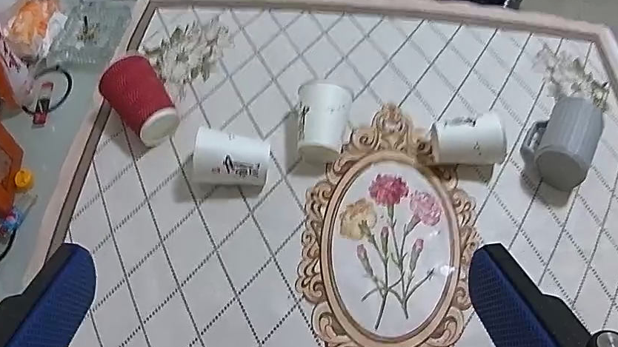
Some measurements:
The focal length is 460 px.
Question: To close the gap between the oval flower medallion and the white printed cup located at <229, 157> by moving only the oval flower medallion, which way should the arm slide it in the image, right or left?
Answer: left

Question: To get the grey ribbed mug more centred, should the arm rotate the camera a bit right?
Answer: yes

Question: Suppose the grey ribbed mug is centered in the frame; which way should the camera turn to center the white printed cup located at <229, 157> instead, left or right?
Answer: left

Question: If the red paper cup located at <137, 99>'s image x-coordinate (increasing rightward) were mistakenly reported using the oval flower medallion's, would the value be too large or too small?
Answer: too large

